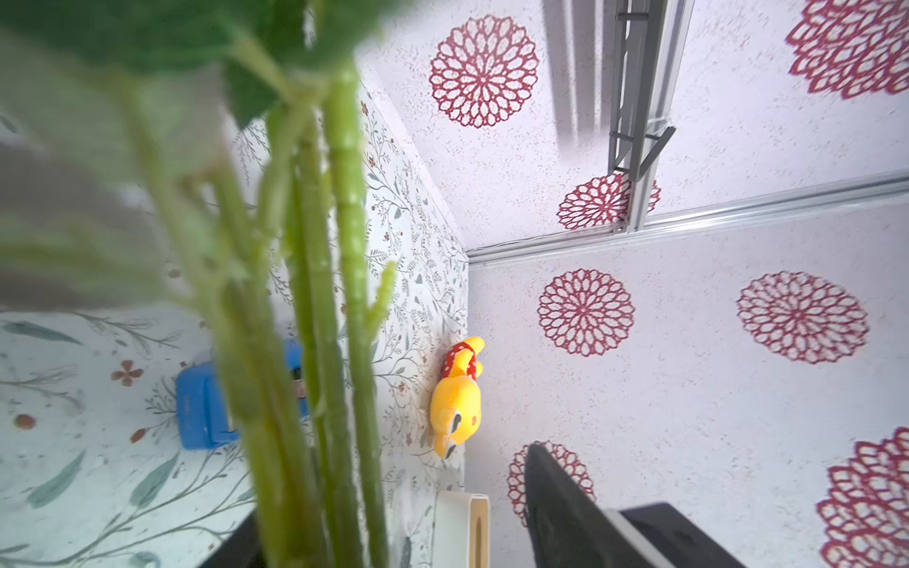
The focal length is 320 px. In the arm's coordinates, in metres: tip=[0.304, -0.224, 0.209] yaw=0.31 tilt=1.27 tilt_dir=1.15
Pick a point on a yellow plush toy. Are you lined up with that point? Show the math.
Yellow plush toy: pixel (456, 417)
Spot straight below the gripper: (102, 431)
Error right in the image ≈ 0.397 m
Error up in the image ≈ -0.015 m (as if seen from straight overhead; perspective puts the point's pixel above the landing spot)
Image right, in the arm's axes = (cos(yaw), sin(yaw)) = (cos(0.31), sin(0.31)) = (0.952, 0.305)
Image up, in the arm's axes = (-sin(yaw), cos(yaw)) = (-0.305, 0.952)
Move = error right × image right + error up × image up = 0.397 × (0.952, 0.305) + (-0.015) × (-0.305, 0.952) = (0.383, 0.107) m
Goal = tip + move = (0.304, -0.224) + (0.383, 0.107) = (0.687, -0.117) m
Length of the move = √(0.383² + 0.107²) = 0.398 m
Lined up (within 0.02 m)? 0.398 ≥ 0.02, so no
